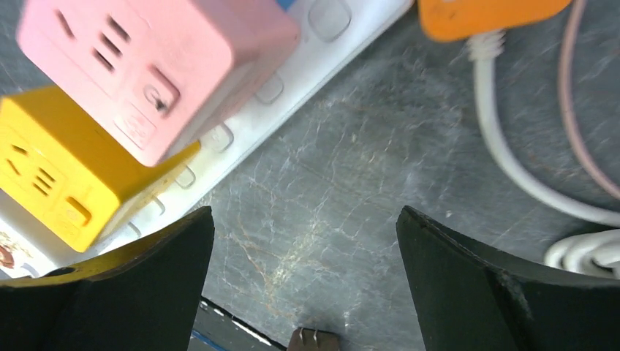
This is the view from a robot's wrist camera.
Question: Of the left or right border of the picture, which does the plug near (72, 177) sit away from?
Answer: Right.

Question: Answer false or true: in the wrist camera view, the gripper is to the right of the plug near (72, 177).
Answer: True.

Question: Pushing the pink charger near (160, 63) from its left side in the image, would it travel toward the edge or the middle of the photo?
Answer: The middle.

